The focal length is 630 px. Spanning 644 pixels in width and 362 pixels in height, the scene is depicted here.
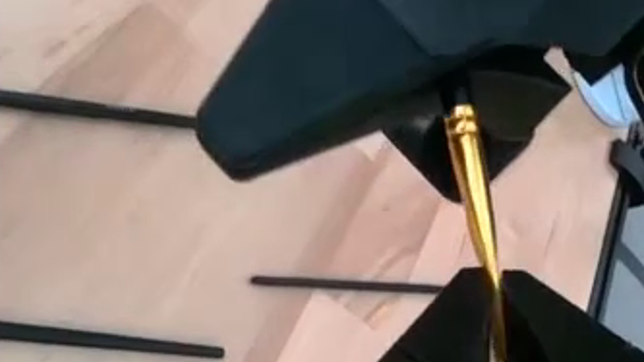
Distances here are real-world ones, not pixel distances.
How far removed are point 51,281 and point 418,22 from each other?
196 millimetres

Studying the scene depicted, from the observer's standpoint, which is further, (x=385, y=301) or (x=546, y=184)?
(x=546, y=184)

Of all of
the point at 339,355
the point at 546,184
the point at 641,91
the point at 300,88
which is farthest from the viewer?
the point at 546,184

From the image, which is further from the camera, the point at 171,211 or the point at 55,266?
the point at 171,211

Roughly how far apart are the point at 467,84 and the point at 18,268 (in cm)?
19.3

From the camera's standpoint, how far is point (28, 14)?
10.69 inches

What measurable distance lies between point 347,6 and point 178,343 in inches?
7.75

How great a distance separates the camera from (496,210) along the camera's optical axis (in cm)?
39.5

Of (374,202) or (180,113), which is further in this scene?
(374,202)

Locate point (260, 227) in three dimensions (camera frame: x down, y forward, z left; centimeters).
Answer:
(2.2, 30.1, 2.7)

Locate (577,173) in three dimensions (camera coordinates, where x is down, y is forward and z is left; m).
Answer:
(-0.006, 0.457, -0.196)

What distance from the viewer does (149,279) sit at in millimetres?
270

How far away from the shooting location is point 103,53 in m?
0.28

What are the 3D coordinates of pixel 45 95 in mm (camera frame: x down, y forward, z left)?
(-33, 264, 104)

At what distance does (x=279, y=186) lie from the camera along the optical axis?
31.3 cm

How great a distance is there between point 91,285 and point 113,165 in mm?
49

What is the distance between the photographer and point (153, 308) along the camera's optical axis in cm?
26.7

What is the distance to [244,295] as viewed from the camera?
28.9 cm

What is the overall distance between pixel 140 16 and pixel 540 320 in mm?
259

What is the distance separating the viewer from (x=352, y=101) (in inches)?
4.11

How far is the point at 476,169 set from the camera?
0.371 feet

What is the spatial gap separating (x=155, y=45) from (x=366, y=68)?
0.21m

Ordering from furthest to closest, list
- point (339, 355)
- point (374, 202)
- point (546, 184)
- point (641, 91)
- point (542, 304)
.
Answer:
point (546, 184)
point (374, 202)
point (339, 355)
point (641, 91)
point (542, 304)
